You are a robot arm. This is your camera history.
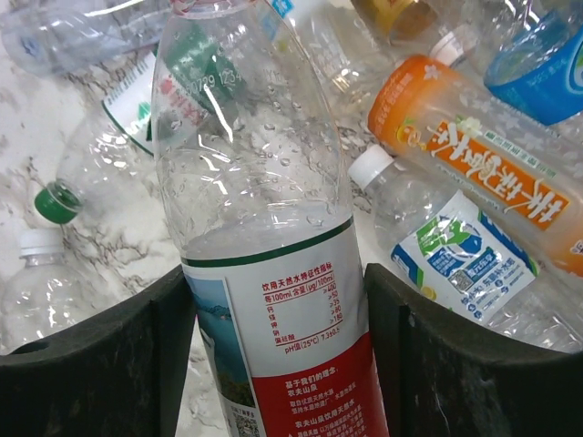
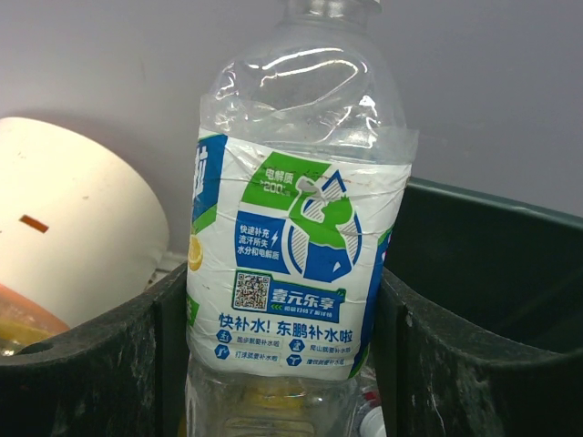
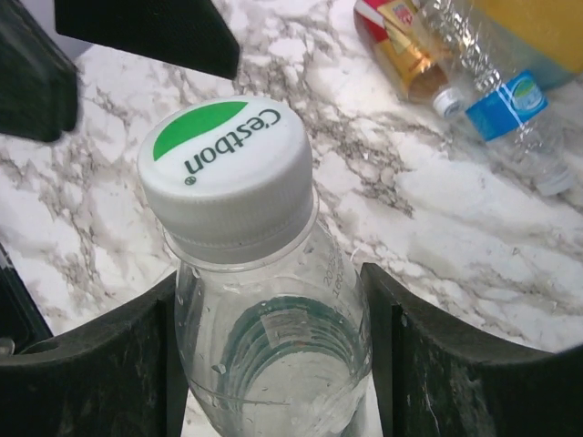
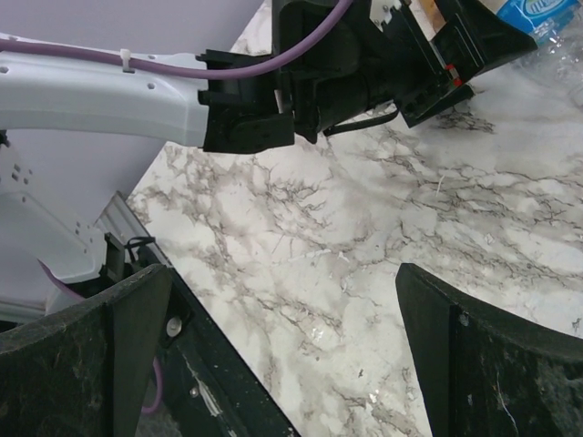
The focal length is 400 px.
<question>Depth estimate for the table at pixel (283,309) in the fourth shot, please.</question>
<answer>18.9 inches</answer>
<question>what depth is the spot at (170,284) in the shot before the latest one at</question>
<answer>4.7 inches</answer>
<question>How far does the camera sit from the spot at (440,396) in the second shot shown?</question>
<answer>2.8 inches</answer>
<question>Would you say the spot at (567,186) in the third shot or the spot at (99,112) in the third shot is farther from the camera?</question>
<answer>the spot at (99,112) in the third shot</answer>
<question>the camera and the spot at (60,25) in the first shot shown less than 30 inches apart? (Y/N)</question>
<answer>Y</answer>
